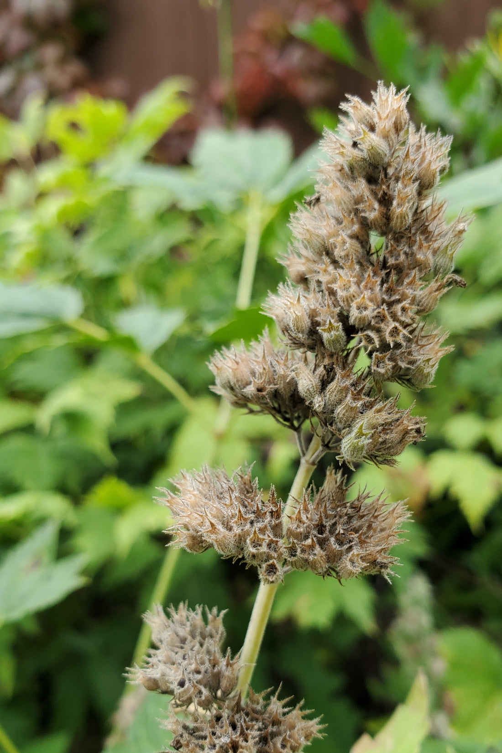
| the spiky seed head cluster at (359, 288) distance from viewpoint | 18.9 cm |
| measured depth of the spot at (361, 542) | 19.2 cm |
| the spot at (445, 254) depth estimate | 19.3 cm |
